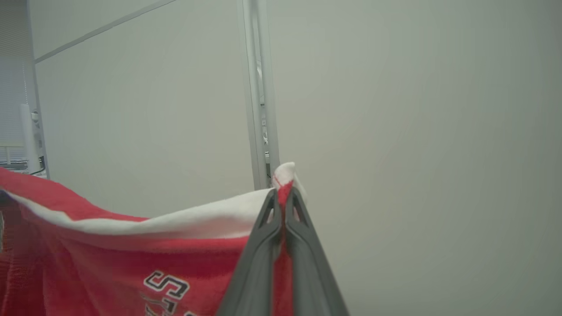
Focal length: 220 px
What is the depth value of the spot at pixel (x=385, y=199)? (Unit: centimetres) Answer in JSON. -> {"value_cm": 48.3}
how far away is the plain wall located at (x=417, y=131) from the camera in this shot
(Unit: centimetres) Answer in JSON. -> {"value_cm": 43.6}
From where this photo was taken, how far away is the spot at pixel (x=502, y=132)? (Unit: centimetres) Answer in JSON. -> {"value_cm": 39.0}
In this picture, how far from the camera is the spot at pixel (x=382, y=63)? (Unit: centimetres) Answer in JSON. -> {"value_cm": 43.0}
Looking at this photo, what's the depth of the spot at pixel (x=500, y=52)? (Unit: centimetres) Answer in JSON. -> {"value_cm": 36.7}
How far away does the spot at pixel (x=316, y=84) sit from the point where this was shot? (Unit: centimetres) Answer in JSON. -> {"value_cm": 47.5}
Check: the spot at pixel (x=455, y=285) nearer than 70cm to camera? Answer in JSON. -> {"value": true}
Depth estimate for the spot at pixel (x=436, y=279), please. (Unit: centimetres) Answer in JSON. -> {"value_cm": 48.1}
